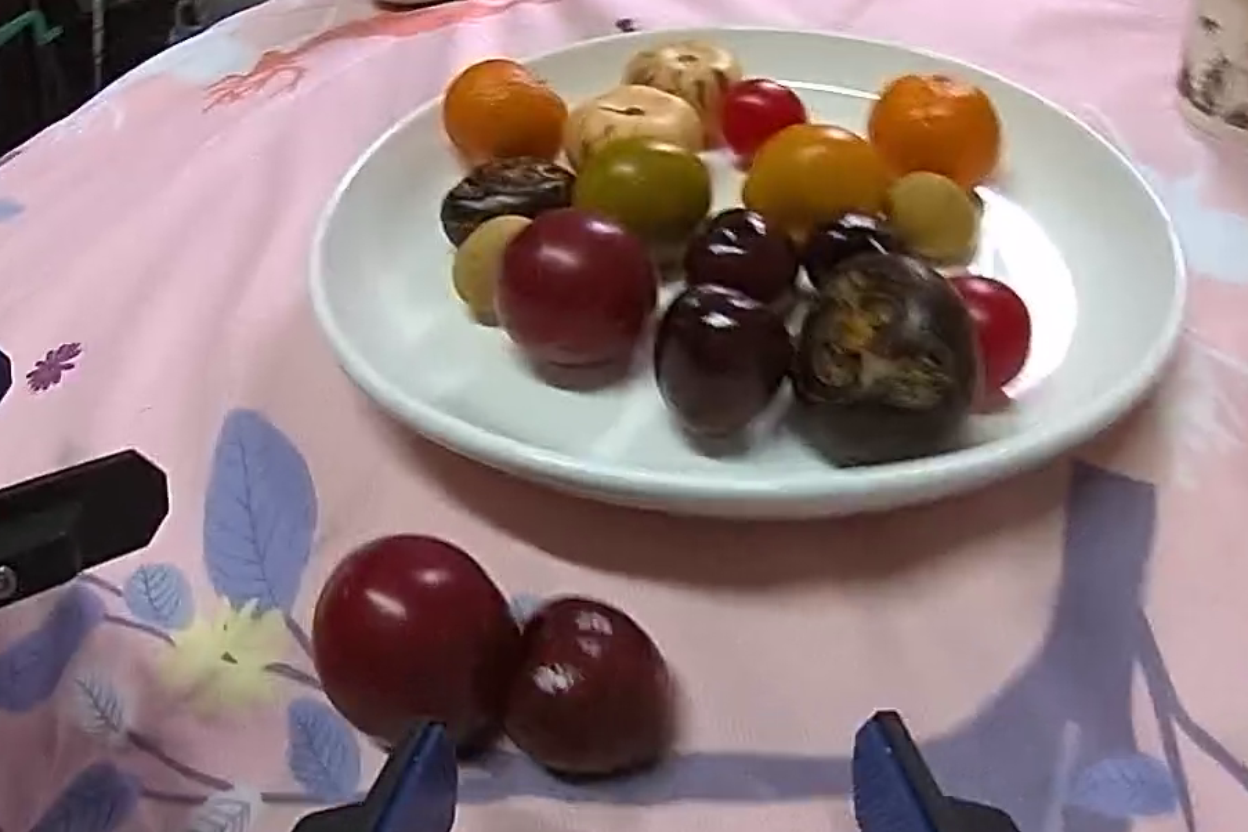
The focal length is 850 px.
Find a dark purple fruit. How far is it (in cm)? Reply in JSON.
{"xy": [717, 351], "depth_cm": 17.7}
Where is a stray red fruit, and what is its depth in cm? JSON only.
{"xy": [418, 639], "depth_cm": 13.9}
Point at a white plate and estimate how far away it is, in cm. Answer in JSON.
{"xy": [1078, 234], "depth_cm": 23.4}
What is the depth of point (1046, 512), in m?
0.184
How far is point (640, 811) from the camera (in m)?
0.148
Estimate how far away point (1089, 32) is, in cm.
39.3
